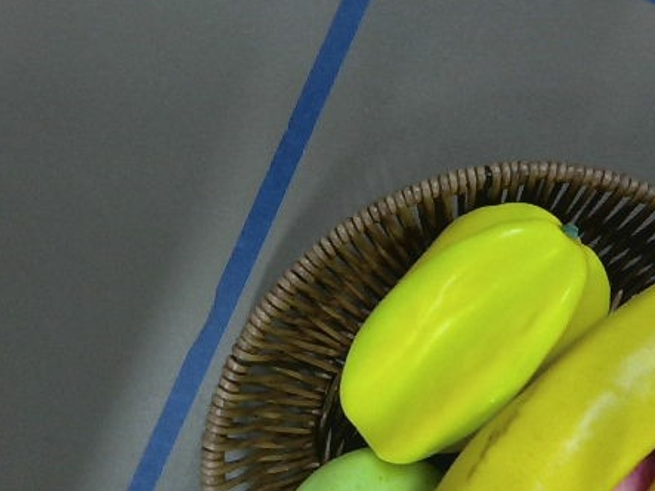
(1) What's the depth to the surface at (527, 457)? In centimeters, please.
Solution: ~18.5 cm.
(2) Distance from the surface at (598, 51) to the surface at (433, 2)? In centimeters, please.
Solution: ~6.8 cm.
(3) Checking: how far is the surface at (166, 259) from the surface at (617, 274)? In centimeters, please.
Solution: ~17.9 cm.
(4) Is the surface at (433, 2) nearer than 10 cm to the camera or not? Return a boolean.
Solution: False
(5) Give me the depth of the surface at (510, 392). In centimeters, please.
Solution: ~20.0 cm.
